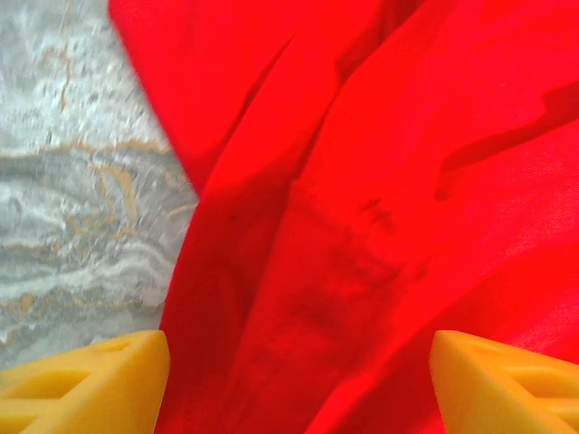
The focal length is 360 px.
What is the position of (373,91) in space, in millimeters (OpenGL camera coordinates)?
(26, 42, -118)

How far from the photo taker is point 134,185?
0.12m

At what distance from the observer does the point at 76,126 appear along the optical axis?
115mm

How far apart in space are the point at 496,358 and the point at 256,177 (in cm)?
7.9

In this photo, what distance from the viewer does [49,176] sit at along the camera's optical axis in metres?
0.11

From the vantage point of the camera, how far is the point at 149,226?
118mm

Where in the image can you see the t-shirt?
(362, 226)

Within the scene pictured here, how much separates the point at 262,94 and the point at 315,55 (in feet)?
0.07

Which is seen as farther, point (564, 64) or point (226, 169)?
point (564, 64)

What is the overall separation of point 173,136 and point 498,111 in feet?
0.38

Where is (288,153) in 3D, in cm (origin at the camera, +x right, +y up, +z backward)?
(-0.2, 2.1, -11.6)

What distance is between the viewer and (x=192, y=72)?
4.57 inches

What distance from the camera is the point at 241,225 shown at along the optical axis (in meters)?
0.12

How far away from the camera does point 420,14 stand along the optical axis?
119 mm

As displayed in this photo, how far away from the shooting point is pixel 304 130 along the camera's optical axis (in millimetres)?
117

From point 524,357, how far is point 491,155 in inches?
3.10
